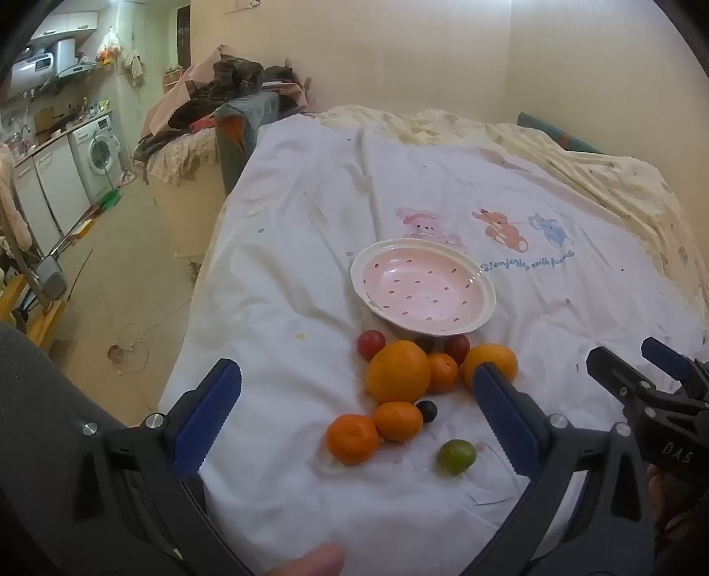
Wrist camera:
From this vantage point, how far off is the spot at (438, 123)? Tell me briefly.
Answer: Depth: 105.7 centimeters.
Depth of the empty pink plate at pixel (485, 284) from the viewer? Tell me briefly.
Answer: Close to 36.2 centimeters.
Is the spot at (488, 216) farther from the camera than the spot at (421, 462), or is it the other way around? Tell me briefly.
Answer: I think the spot at (488, 216).
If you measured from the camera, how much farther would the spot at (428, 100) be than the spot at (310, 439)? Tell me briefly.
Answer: The gap is 121.3 centimeters.
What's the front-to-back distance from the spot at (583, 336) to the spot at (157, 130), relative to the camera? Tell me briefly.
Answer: Approximately 31.3 centimeters.
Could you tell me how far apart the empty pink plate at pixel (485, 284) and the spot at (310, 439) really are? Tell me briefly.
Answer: That's roughly 30.5 centimeters.
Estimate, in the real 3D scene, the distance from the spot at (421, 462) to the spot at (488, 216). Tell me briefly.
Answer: Best guess: 50.4 centimeters.
